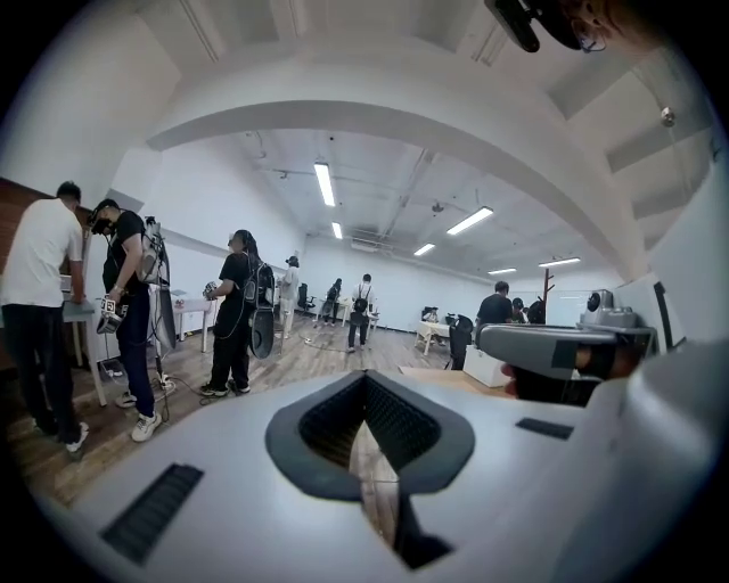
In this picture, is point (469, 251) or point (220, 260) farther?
point (469, 251)

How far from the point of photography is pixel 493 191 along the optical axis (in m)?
2.390

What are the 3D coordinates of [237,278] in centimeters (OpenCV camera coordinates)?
(-104.3, -7.1, 123.9)

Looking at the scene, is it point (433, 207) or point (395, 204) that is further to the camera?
point (395, 204)

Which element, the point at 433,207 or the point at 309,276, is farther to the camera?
the point at 309,276

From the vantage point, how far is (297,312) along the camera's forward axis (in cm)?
566.8

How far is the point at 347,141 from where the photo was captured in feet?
6.701

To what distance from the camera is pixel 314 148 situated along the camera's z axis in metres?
2.143

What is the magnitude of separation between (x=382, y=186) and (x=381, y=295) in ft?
11.716

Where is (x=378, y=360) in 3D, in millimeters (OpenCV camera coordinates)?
(292, 1395, 3092)

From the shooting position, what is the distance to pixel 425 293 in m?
5.753

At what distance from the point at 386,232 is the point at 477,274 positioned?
12.352 ft

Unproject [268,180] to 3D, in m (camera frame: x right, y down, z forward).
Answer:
(-1.895, -2.130, 2.848)

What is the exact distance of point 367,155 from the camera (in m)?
2.295

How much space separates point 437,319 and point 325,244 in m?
4.735

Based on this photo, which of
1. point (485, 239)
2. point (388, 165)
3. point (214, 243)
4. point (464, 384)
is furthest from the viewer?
point (485, 239)

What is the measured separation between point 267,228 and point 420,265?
4776mm

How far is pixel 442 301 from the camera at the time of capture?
5753 millimetres

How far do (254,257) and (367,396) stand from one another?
1.645m

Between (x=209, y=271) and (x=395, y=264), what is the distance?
505.8cm

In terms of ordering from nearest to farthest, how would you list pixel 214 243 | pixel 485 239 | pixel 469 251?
pixel 214 243 < pixel 485 239 < pixel 469 251

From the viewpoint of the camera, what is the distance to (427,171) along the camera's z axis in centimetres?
242.1

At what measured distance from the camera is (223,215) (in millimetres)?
2080
